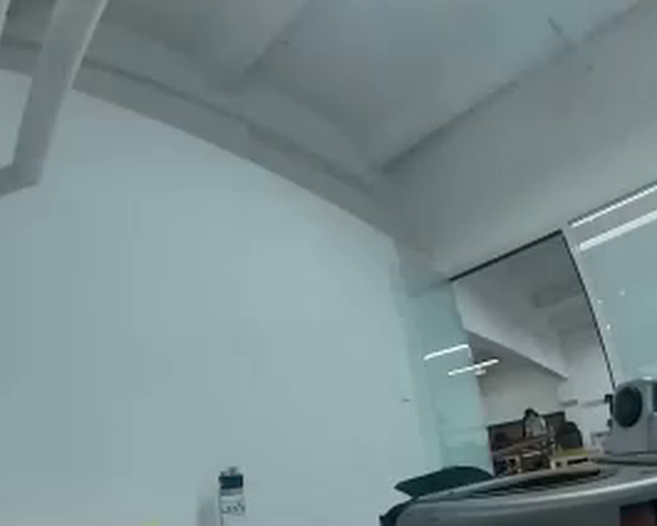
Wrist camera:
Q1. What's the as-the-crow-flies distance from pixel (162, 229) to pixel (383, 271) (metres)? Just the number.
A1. 1.45

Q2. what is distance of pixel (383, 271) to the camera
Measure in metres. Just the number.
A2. 2.36

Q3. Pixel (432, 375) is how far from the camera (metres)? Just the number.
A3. 2.29

